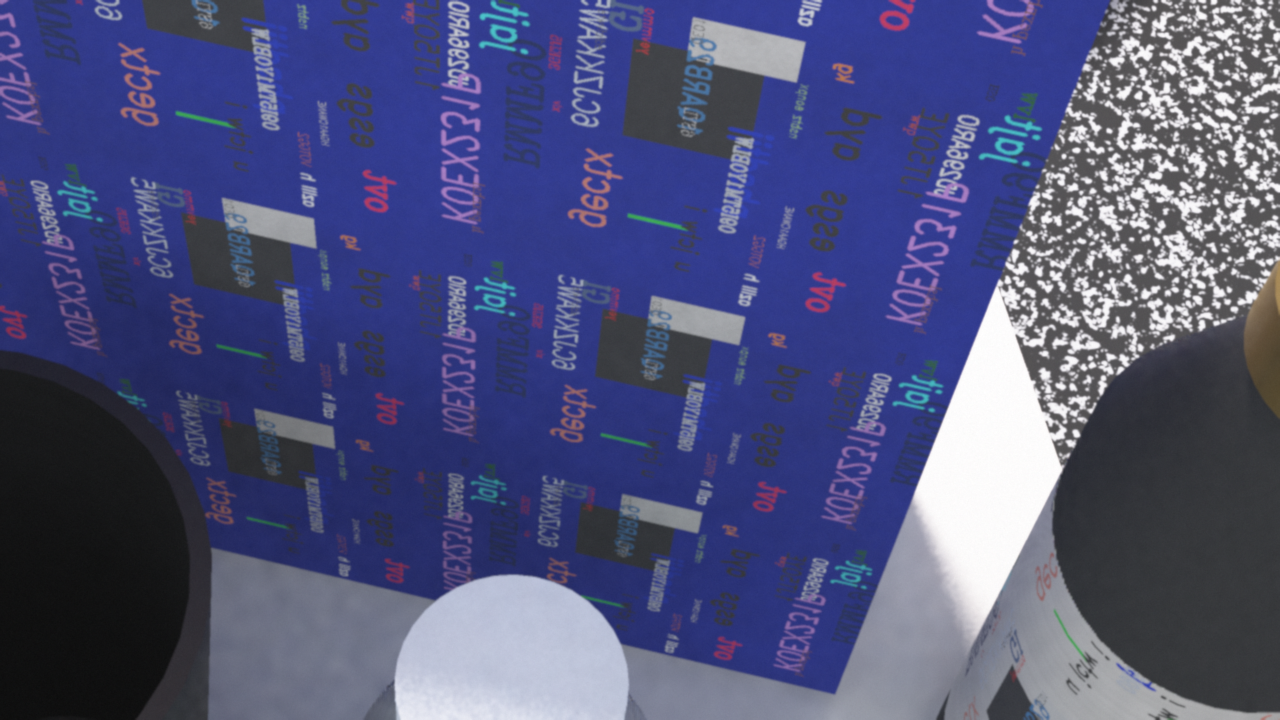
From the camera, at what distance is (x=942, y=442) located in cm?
46.4

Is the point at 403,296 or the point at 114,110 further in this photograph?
the point at 403,296

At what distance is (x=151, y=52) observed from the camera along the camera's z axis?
0.995 feet

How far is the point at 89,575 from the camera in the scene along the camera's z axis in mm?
373

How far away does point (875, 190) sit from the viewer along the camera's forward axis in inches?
11.57

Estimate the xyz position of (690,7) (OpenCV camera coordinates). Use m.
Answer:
(0.006, -0.042, 0.271)

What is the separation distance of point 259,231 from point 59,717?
0.13 meters

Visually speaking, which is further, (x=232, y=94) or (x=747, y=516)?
(x=747, y=516)

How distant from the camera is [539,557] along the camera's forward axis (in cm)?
41.1

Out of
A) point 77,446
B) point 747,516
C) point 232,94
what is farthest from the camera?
point 747,516

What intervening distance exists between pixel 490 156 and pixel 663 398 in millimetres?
61

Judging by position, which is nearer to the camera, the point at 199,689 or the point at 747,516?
the point at 199,689

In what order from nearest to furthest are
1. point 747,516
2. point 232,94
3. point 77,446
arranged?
point 232,94, point 77,446, point 747,516

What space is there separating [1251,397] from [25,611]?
0.21m

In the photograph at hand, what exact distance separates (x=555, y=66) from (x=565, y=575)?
0.15 m

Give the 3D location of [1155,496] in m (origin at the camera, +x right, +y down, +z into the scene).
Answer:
(0.070, 0.019, 0.313)

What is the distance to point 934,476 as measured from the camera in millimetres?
460

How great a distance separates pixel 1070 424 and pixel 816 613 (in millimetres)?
92

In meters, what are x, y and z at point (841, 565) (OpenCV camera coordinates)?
(0.034, 0.035, 0.387)

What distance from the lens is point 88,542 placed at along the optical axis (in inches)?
14.32

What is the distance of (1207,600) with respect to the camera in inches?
12.27

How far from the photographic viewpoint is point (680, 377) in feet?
1.13

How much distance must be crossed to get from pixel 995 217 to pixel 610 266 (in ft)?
0.19
